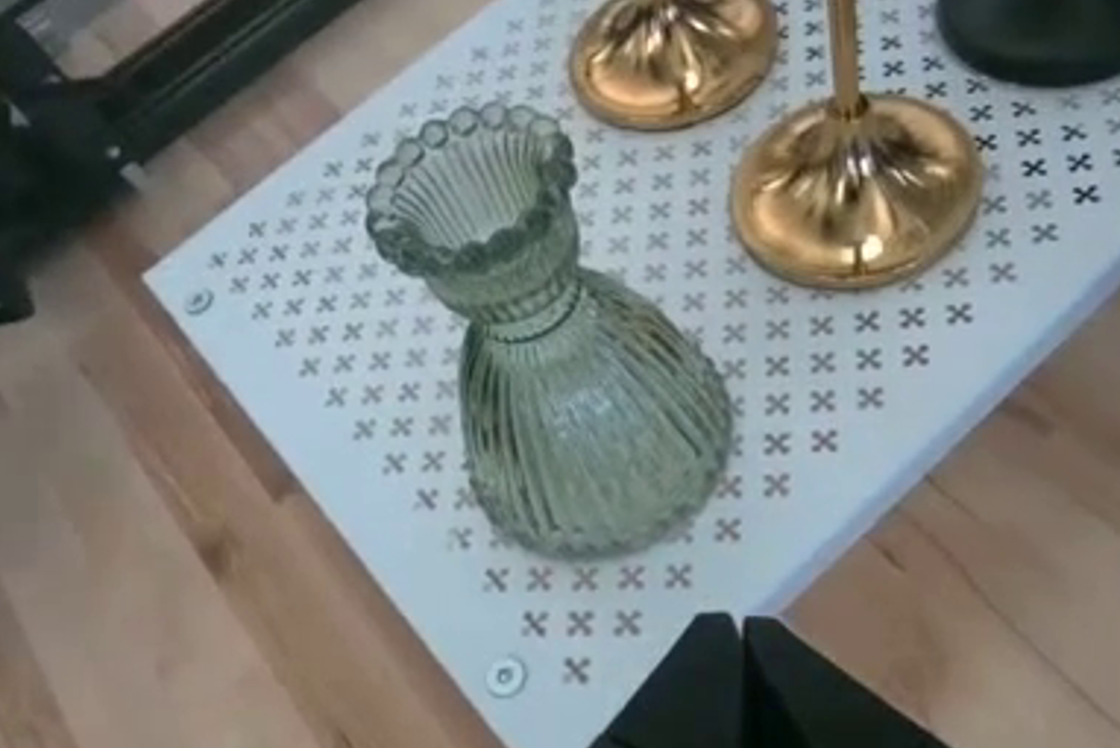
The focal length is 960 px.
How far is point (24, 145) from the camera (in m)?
0.568
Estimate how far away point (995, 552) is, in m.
0.368
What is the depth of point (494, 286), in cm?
16.9
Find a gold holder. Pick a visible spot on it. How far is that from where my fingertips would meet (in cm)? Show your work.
Where the fingertips would meet: at (744, 657), depth: about 10.9 cm
Gold holder: at (860, 174), depth: about 24.1 cm
Ahead = object depth - fingertip depth = 24.1 - 10.9 = 13.2 cm
Right of the fingertips: about 4.2 cm
Down from the fingertips: about -9.9 cm
Straight-line distance = sqrt(ahead^2 + right^2 + down^2) = sqrt(13.2^2 + 4.2^2 + (-9.9)^2) = 17.0 cm
